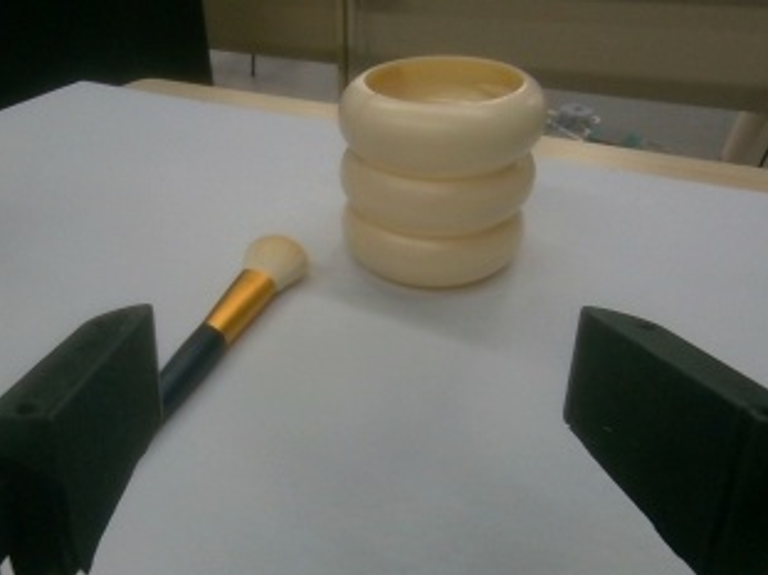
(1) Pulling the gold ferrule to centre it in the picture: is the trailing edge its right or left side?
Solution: left
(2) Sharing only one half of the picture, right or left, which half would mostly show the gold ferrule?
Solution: left
